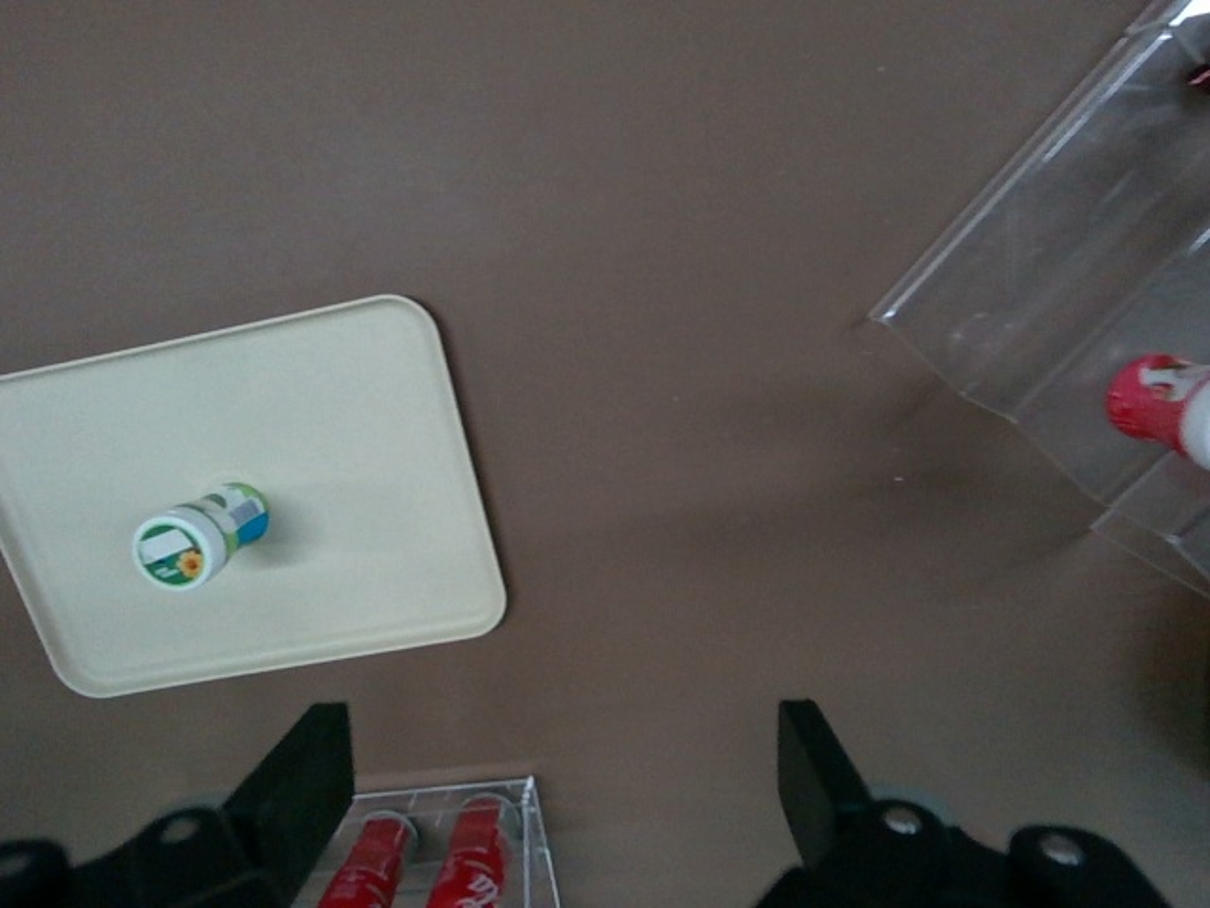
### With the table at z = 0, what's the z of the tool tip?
386 mm

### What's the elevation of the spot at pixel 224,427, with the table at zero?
0 mm

